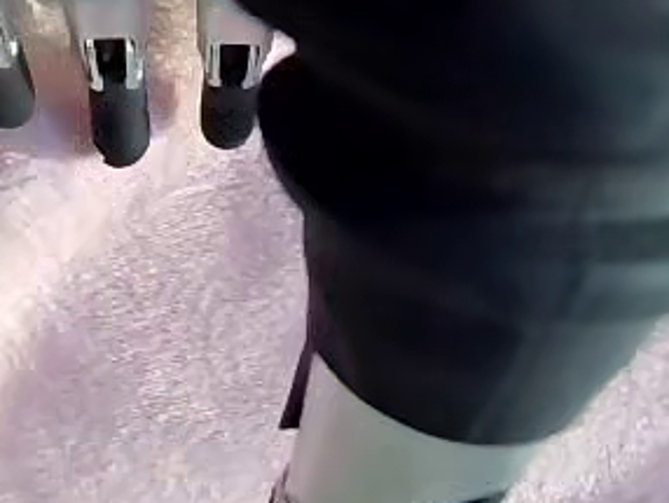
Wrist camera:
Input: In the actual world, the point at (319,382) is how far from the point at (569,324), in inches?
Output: 1.4 inches
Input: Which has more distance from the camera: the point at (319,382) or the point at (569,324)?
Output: the point at (319,382)
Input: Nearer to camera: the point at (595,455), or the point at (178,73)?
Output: the point at (178,73)
